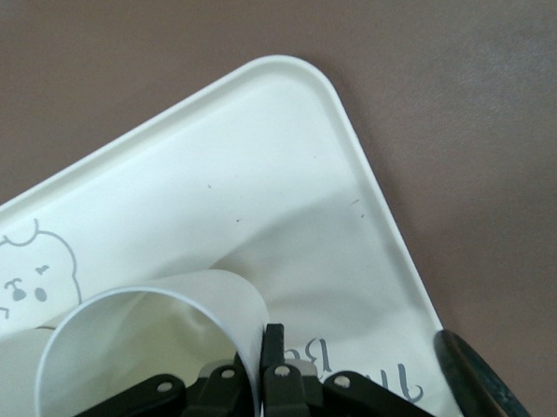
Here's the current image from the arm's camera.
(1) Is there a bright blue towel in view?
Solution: no
